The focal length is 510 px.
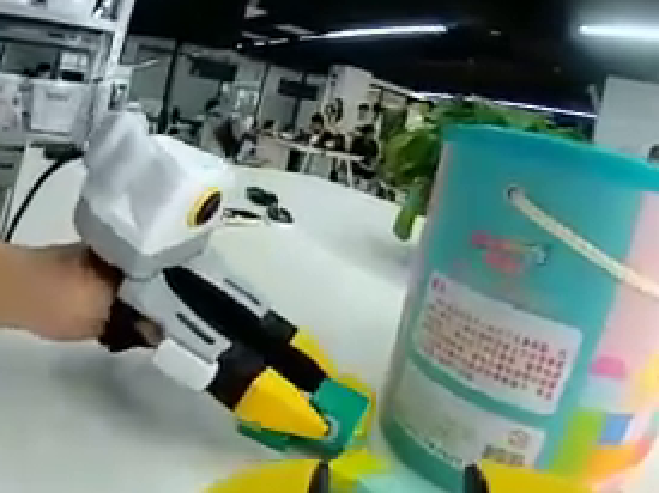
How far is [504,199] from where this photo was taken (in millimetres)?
238

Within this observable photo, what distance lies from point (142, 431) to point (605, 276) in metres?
0.259

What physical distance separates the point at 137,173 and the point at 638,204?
0.247 meters

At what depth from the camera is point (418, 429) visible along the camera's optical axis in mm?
279

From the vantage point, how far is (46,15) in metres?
1.798

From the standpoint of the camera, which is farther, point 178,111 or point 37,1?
point 178,111

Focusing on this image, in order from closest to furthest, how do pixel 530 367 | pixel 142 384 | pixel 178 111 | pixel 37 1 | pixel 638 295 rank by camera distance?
pixel 638 295 → pixel 530 367 → pixel 142 384 → pixel 37 1 → pixel 178 111

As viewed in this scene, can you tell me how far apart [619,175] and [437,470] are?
189mm

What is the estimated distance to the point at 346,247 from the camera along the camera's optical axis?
852 millimetres

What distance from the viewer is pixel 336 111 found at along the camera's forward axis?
6.201 m

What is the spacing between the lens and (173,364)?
0.246 meters

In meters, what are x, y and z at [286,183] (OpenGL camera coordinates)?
(-0.139, 0.202, -1.598)

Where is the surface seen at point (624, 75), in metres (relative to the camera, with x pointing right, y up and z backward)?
(3.434, 2.034, -4.932)

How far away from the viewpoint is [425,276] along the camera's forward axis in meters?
0.291

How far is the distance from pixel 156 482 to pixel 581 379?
0.718 ft

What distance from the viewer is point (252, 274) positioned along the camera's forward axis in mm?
604

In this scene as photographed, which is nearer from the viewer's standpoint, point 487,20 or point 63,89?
point 63,89

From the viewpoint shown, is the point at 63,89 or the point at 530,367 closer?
the point at 530,367

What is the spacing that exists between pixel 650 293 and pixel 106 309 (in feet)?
0.956

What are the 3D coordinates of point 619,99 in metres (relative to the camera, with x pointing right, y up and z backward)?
(3.390, 1.751, -5.033)

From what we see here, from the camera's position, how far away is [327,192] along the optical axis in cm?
156.8

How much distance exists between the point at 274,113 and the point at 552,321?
6676 mm

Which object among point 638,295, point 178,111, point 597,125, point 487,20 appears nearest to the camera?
point 638,295
